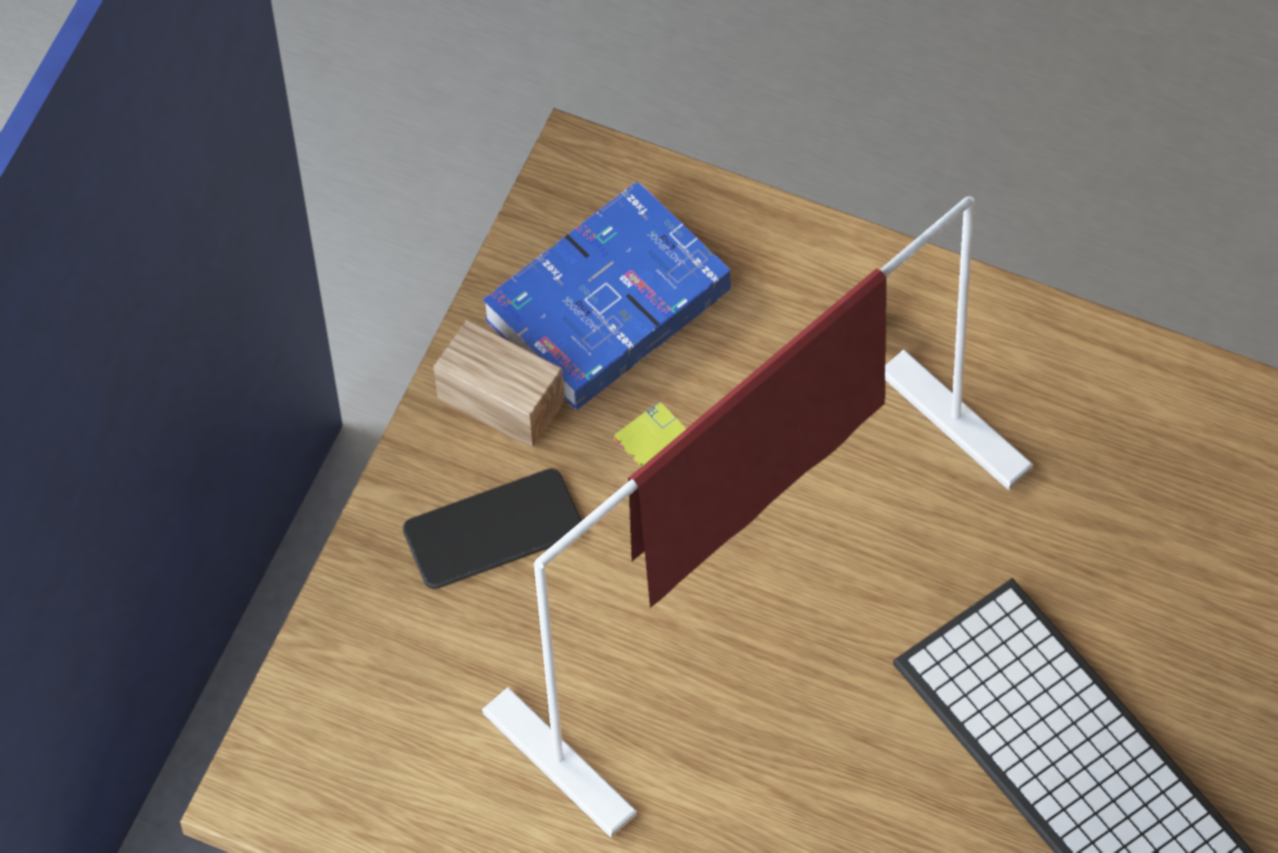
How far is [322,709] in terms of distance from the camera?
4.199m

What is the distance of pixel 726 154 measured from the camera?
5436 mm

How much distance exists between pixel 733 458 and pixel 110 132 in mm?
680

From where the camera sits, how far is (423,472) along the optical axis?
14.125 ft

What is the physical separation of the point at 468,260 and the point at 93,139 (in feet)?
3.868

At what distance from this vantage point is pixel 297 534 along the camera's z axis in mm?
5224

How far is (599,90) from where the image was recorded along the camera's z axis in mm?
5480

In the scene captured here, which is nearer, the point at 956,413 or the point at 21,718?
the point at 956,413

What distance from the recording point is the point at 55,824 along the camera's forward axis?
4822 mm

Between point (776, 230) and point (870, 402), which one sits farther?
point (776, 230)

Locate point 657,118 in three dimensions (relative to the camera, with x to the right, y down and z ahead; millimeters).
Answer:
(21, -343, 5460)

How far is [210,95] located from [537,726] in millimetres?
710

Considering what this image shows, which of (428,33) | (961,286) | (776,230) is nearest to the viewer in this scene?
(961,286)

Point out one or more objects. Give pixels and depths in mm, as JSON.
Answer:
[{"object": "block", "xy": [499, 383], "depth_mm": 4276}, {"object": "book", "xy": [609, 293], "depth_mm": 4346}]

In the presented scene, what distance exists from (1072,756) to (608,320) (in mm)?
574

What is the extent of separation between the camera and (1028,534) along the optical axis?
4260 millimetres

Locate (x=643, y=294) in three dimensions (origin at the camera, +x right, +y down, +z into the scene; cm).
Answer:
(0.4, -11.7, 434.4)

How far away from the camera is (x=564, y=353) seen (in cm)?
431.8
